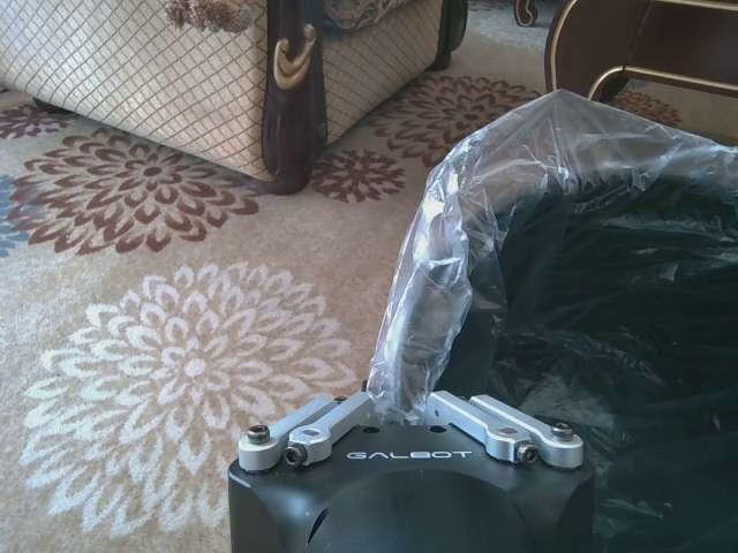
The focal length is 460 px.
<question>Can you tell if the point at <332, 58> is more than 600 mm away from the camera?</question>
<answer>Yes</answer>
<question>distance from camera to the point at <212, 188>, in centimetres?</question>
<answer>95.9 cm</answer>
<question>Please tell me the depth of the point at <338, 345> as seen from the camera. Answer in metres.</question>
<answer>0.682 m</answer>
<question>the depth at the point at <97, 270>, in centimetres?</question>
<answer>78.0 cm</answer>
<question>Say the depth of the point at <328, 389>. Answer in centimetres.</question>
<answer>62.7 cm</answer>
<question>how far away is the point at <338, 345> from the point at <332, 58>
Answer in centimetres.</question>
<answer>57.9 cm</answer>
